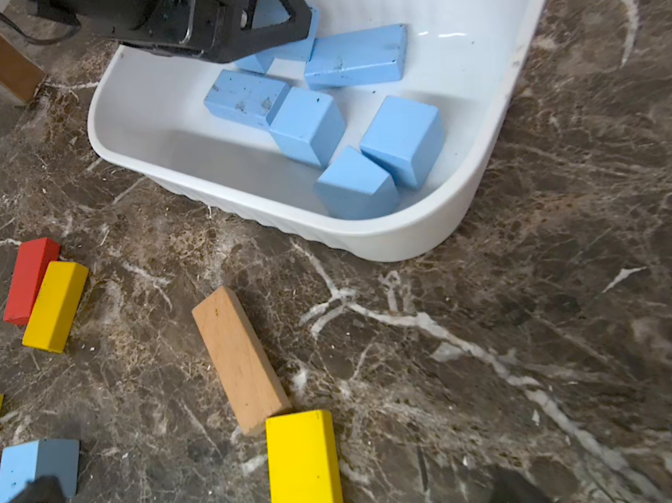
- Guess the length of the block at 246,372.
- Approx. 7.2 cm
- Guess how far the yellow bar at 65,278 is from the lens.
- Approx. 31.2 cm
- Find the true width of the block at 246,372.
- Approx. 2.8 cm
- I need the actual distance from the red bar at 39,251 to the block at 246,372, not the on-screen one.
- Approx. 20.7 cm
